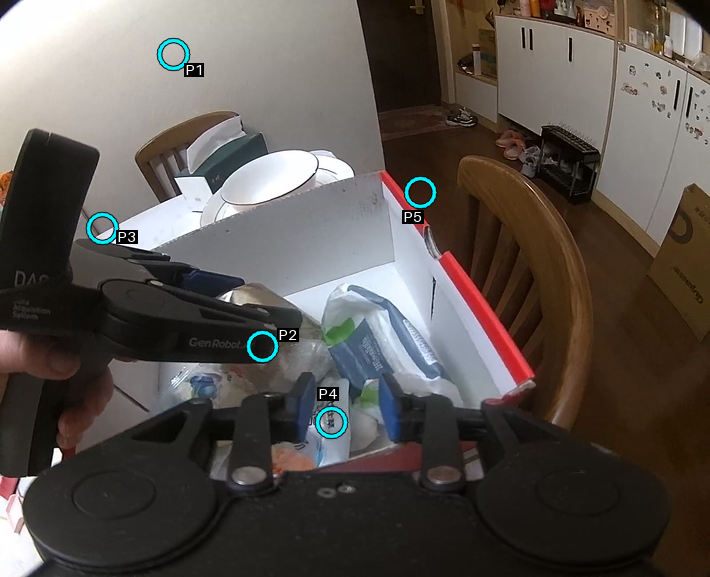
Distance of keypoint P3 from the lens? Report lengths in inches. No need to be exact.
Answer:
45 inches.
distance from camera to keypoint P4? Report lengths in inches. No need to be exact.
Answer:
8 inches.
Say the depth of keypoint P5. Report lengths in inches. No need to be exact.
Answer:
69 inches.
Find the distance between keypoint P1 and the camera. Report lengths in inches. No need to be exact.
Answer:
30 inches.
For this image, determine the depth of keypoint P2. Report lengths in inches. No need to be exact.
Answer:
6 inches.
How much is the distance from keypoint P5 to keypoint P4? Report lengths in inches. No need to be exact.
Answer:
69 inches.
